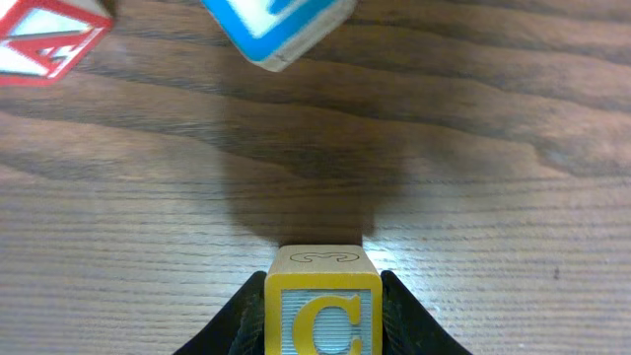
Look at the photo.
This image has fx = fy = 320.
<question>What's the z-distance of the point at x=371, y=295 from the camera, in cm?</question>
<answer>7.9</answer>
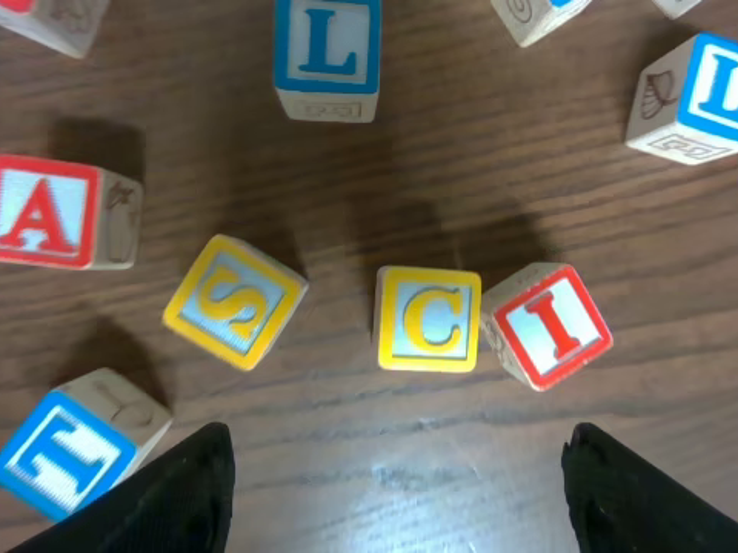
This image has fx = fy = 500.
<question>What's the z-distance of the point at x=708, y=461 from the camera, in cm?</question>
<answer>18.4</answer>
